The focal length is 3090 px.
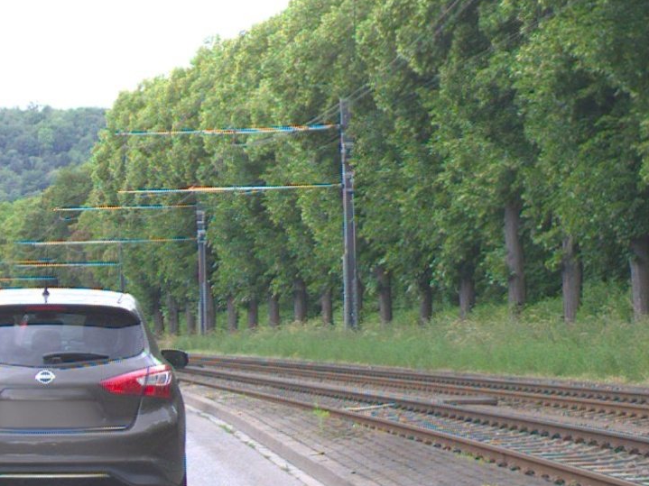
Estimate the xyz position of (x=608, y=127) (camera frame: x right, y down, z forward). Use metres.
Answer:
(6.28, -2.53, 69.04)

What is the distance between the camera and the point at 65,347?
18.8m

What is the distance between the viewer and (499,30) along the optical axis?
77.1 metres

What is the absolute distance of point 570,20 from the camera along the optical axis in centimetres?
6911

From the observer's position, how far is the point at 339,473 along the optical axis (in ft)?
82.9

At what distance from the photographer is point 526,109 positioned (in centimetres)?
7834

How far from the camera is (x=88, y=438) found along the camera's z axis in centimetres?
1825

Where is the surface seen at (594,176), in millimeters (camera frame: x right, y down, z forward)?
(5990, -1472, 69307)

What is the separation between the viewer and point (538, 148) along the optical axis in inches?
3104

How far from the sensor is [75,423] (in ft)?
60.3

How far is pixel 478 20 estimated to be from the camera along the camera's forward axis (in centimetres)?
7710

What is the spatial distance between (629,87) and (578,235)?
31.4 feet

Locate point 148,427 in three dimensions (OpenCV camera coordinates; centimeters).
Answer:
(-105, 110, 1841)
